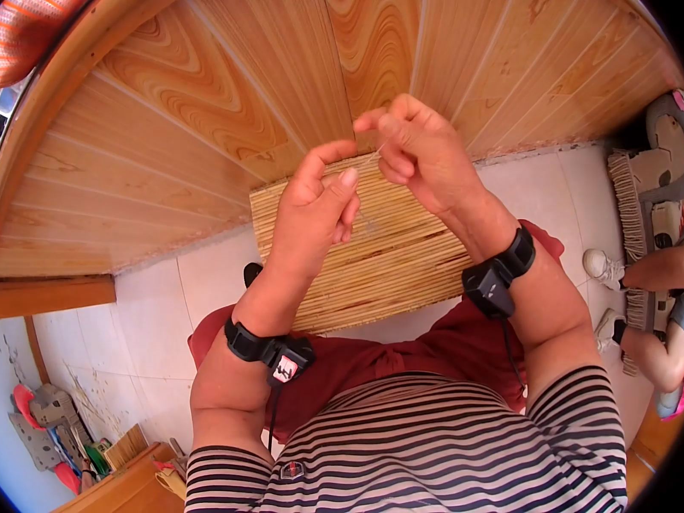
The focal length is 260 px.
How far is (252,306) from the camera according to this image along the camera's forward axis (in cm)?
23.9

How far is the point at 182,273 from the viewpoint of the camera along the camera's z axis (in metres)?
0.849

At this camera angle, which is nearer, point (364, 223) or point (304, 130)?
point (304, 130)

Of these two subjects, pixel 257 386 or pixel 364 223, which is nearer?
pixel 257 386

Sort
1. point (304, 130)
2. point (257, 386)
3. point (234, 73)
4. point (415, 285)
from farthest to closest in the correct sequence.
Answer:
1. point (415, 285)
2. point (304, 130)
3. point (257, 386)
4. point (234, 73)

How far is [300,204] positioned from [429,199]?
12.0cm

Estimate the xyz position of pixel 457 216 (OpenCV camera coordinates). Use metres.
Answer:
(0.107, -0.036, 0.225)

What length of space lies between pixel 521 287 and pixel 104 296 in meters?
1.533

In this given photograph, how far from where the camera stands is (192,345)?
35.0cm

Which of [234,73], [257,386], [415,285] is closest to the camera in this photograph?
[234,73]

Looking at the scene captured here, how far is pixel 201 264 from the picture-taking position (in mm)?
843

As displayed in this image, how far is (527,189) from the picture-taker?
2.304 feet

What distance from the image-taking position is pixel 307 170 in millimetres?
220

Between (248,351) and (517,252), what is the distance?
285 millimetres

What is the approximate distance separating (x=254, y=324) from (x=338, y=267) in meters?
0.279

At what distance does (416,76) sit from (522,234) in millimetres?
233

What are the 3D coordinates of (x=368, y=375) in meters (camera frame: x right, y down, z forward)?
(0.046, 0.196, 0.403)

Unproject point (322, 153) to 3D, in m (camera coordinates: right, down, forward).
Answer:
(-0.016, -0.092, 0.224)

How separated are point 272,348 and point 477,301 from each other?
209 mm

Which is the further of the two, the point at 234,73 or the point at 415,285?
the point at 415,285

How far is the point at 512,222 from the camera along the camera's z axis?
0.701ft

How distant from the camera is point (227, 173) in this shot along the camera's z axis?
0.451m

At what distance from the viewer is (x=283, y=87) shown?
24.2cm
